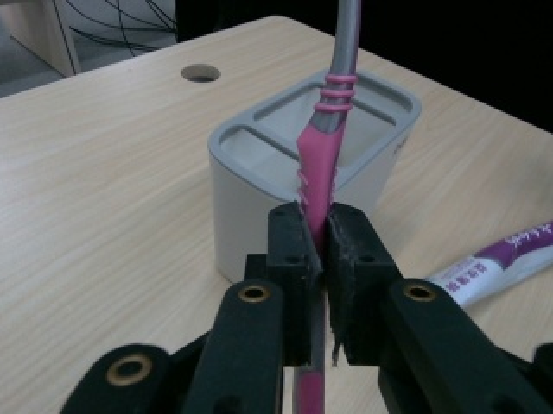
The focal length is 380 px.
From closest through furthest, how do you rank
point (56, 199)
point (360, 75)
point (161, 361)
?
point (161, 361)
point (360, 75)
point (56, 199)

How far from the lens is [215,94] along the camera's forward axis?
17.74 inches

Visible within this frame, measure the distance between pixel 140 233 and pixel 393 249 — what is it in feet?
0.68

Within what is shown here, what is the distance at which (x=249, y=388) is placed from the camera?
50mm

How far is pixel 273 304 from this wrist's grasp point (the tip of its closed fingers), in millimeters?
48

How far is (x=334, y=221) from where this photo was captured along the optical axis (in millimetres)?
99

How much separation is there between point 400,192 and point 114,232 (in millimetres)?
261

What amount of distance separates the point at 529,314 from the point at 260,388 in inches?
12.44

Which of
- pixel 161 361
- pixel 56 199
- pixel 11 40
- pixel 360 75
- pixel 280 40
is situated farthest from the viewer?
pixel 11 40

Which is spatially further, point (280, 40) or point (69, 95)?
point (280, 40)

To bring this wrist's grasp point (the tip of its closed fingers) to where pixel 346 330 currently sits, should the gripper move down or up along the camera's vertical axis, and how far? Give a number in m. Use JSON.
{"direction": "down", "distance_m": 0.018}

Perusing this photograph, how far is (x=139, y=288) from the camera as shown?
0.853 feet

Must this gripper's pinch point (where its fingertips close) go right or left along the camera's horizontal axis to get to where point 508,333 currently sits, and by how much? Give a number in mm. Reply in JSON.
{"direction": "right", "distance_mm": 160}

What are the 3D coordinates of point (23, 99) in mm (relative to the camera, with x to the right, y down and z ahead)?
(-266, -114, 396)

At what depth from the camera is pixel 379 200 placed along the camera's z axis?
0.36 m

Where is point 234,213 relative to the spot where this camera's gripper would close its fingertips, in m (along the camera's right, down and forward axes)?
(-0.035, -0.004, 0.098)

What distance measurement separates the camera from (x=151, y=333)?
0.786ft

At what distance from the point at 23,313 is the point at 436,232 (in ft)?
1.06

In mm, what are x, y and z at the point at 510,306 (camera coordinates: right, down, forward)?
(185, 78, 290)

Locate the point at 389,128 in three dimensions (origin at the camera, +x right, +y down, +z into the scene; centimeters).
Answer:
(7.5, -5.2, 24.7)

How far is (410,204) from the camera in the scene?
35.9cm

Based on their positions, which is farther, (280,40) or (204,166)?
(280,40)

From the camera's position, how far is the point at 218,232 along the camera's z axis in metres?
0.24

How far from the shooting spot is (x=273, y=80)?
0.49 meters

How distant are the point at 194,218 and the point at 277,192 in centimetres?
14.8

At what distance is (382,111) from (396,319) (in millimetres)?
205

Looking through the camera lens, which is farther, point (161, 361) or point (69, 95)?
point (69, 95)
